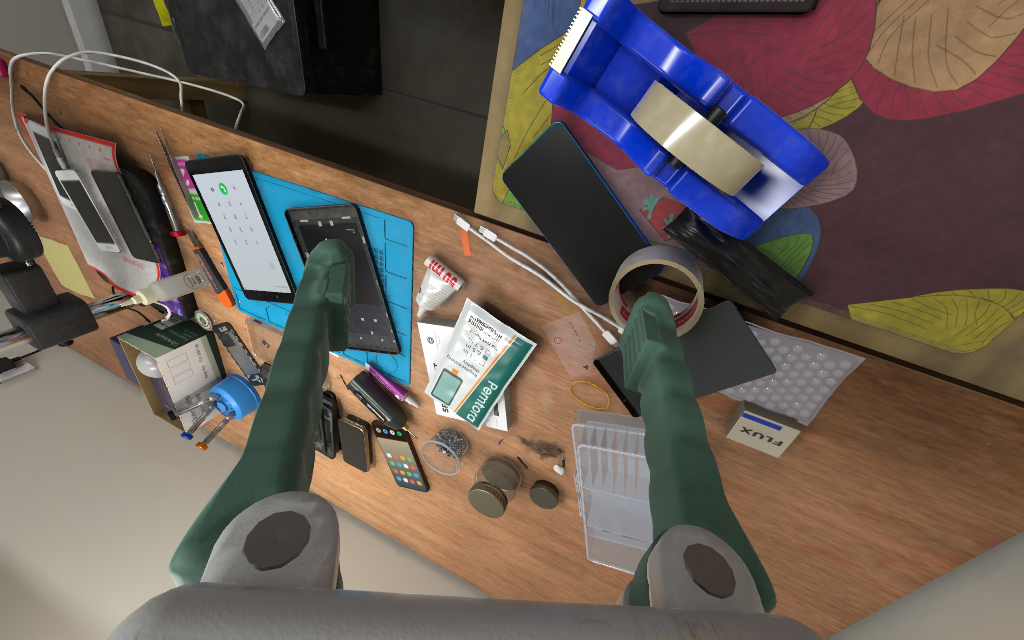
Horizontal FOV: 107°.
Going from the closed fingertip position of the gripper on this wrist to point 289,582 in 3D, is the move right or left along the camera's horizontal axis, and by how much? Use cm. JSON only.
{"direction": "left", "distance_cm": 2.6}

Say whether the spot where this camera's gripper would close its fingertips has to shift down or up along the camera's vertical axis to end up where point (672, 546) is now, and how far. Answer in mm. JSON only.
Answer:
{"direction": "down", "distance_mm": 54}

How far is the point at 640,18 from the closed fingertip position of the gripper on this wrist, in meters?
0.208

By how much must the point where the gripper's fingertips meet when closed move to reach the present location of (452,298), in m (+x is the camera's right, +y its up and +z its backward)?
(-0.066, 0.016, -0.289)

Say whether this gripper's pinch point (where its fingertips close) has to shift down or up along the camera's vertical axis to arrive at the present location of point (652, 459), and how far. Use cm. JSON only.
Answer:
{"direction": "down", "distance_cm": 5.3}

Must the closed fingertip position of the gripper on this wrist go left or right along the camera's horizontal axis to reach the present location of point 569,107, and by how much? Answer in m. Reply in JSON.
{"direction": "right", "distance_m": 0.047}

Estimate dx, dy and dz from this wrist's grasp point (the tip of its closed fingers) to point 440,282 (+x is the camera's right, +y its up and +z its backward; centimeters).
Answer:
(-7.7, 3.4, -26.9)

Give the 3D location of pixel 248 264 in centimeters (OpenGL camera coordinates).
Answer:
(-39.8, 8.4, -57.3)

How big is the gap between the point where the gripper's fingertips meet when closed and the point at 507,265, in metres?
0.244

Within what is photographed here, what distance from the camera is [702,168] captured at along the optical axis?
215 mm

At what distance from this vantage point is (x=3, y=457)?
2.732 feet

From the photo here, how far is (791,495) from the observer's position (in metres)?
0.410

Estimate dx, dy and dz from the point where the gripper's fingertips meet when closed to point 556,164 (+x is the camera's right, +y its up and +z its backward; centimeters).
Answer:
(4.7, 12.8, -16.3)

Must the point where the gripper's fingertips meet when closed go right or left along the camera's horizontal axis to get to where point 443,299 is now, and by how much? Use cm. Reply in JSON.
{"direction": "left", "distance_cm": 7.5}

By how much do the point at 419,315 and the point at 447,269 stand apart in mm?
77

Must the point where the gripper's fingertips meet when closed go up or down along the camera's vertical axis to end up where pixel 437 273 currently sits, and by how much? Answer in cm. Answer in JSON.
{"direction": "up", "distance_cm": 4.3}

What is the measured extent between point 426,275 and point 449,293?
0.113 ft

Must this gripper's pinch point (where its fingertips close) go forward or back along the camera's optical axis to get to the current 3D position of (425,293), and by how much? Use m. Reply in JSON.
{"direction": "forward", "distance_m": 0.273}

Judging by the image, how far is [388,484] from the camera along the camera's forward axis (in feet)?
2.415

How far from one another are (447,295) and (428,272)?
0.035 meters
